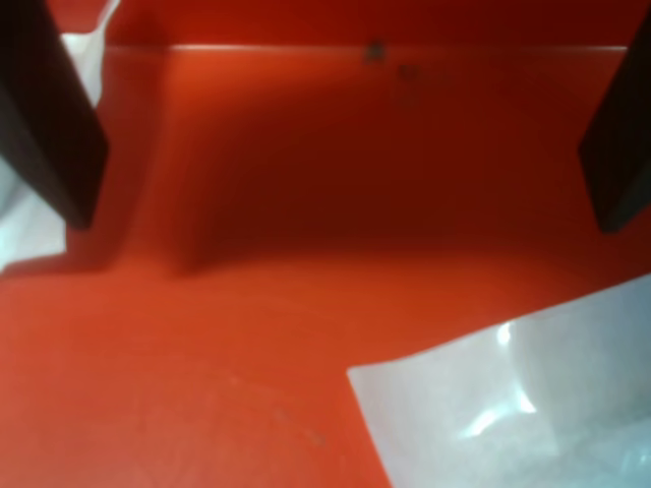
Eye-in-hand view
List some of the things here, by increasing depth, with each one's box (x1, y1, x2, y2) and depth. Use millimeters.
- white plastic bag: [349, 276, 651, 488]; 100 mm
- white plastic bag: [0, 0, 120, 271]; 123 mm

